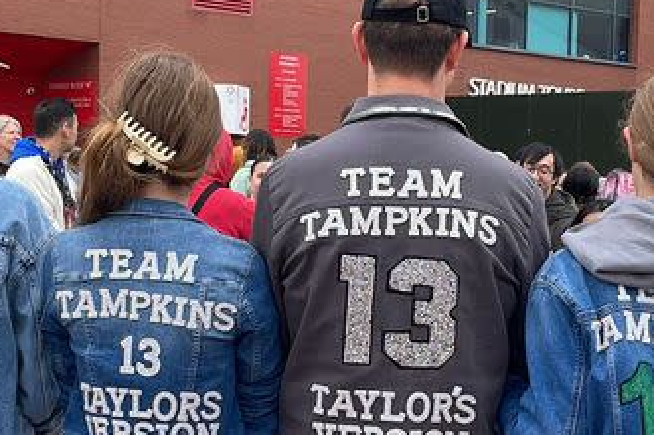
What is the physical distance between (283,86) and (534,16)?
7.72 m

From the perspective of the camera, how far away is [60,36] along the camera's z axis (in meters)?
22.6

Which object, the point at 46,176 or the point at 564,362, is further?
the point at 46,176

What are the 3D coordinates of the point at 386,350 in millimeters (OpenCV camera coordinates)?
(107, 242, 2287)

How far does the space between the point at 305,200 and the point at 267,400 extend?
401mm

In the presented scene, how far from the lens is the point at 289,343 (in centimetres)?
243

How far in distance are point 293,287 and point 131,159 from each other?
40 cm

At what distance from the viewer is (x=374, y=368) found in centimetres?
229

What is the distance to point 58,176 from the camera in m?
6.88

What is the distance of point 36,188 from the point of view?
6.02 m

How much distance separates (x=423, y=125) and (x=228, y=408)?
648 millimetres

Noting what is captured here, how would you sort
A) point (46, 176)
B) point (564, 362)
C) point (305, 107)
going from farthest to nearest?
point (305, 107) > point (46, 176) > point (564, 362)

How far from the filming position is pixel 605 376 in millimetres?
2297

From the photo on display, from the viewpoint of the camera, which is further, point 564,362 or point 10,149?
point 10,149

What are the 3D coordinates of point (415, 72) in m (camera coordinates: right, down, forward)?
(0.16, -0.27, 2.41)

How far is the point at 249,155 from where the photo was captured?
9588 mm

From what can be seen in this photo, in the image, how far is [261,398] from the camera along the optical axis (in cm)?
243

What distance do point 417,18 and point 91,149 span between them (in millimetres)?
666

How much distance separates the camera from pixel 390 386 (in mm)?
2289

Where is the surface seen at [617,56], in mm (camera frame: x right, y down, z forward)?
(7105, -3924, 32177)

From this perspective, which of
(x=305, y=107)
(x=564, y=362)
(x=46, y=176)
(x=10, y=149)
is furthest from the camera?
(x=305, y=107)

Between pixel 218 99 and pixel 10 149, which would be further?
pixel 10 149

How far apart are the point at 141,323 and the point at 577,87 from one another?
2948cm
